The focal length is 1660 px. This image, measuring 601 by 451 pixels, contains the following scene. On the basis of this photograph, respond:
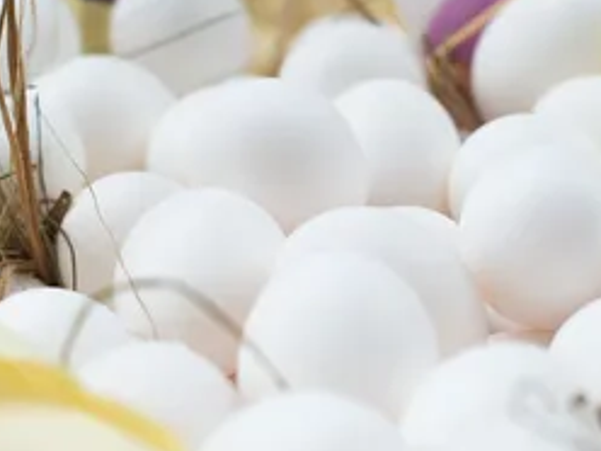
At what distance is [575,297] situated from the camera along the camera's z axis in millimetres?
437

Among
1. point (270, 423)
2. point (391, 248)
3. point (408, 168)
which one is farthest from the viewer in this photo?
point (408, 168)

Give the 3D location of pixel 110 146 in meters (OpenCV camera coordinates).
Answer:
(-0.06, -0.02, 0.51)

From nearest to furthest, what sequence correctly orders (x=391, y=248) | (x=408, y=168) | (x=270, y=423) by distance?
1. (x=270, y=423)
2. (x=391, y=248)
3. (x=408, y=168)

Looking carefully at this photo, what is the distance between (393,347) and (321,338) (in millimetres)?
18

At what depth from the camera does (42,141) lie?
1.61 feet

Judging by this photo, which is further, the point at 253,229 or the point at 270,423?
the point at 253,229

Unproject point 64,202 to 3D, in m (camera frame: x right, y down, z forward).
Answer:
(-0.07, -0.01, 0.48)

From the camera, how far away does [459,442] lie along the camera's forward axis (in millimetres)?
347

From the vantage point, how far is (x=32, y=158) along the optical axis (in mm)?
490

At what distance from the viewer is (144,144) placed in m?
0.52

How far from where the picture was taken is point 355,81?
568 millimetres

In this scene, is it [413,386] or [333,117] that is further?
[333,117]

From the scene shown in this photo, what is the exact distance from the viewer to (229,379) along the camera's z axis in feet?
1.40

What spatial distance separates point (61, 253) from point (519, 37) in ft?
0.60

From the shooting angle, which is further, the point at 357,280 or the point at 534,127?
the point at 534,127

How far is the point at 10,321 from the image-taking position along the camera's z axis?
16.0 inches

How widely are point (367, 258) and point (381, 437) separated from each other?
7 centimetres

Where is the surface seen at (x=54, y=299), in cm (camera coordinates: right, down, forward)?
(-6, 2, 41)

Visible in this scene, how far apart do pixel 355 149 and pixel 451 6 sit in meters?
0.14

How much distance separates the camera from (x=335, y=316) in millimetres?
377

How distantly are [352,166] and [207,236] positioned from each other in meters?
0.06

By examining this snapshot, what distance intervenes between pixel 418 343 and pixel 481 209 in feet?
0.20
